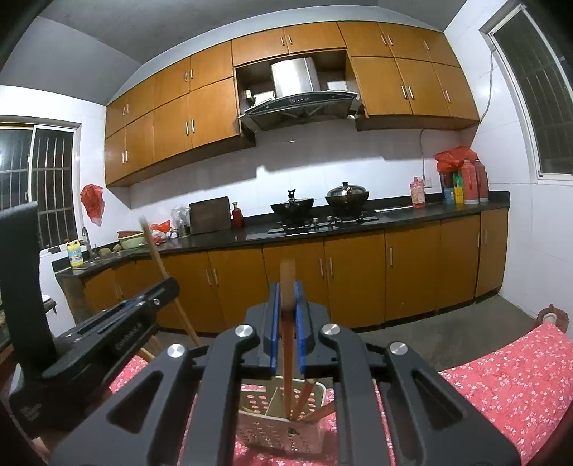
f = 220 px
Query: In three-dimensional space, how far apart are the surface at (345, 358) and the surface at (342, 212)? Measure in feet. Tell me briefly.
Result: It comes to 4.9 ft.
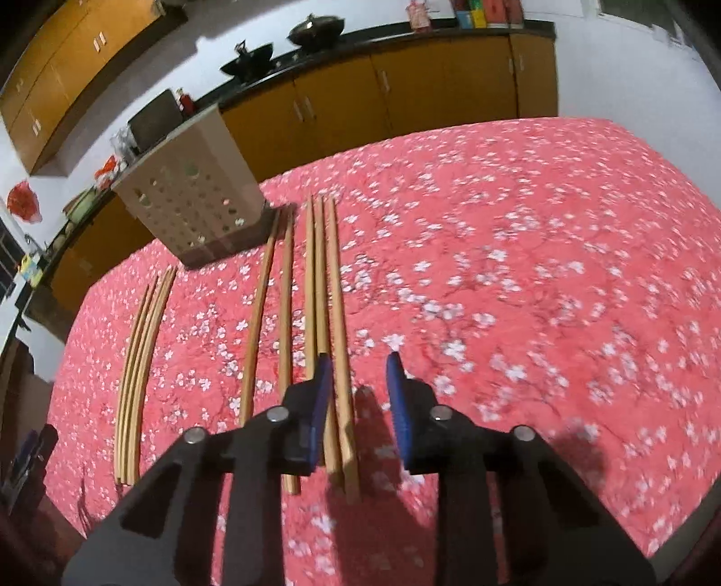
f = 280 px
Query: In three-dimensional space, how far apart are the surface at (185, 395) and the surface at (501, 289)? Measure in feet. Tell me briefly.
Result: It comes to 0.8 ft.
